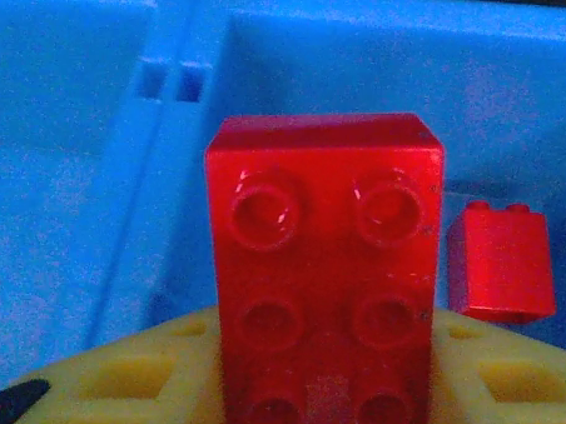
If the red eight-stud brick seen at (322, 280) were pushed straight away from the small red brick seen at (501, 262), which way would it move from the camera's view, right or left?
Answer: left
Looking from the camera, on which side of the red eight-stud brick seen at (322, 280) would you fail to find the small red brick seen at (501, 262), right or left?
Answer: left
Is it true that the red eight-stud brick seen at (322, 280) is closer to the camera than the small red brick seen at (501, 262)?
Answer: yes
